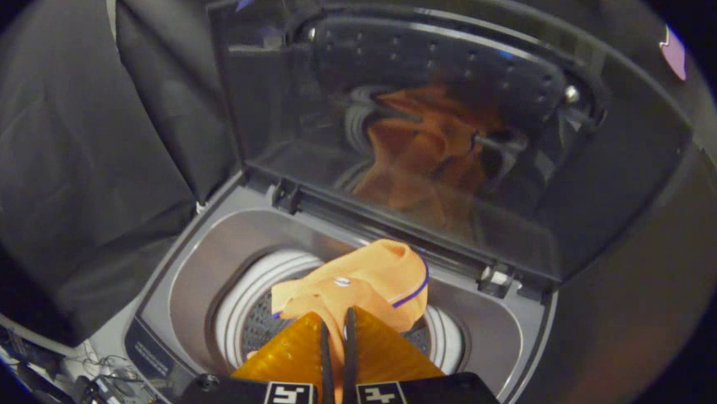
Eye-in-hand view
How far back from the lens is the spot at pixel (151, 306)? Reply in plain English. It's about 17.3 centimeters away.
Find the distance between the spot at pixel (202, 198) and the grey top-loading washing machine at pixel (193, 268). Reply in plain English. Roughly 94.8 centimeters in a straight line.
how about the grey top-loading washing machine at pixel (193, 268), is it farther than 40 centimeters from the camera no
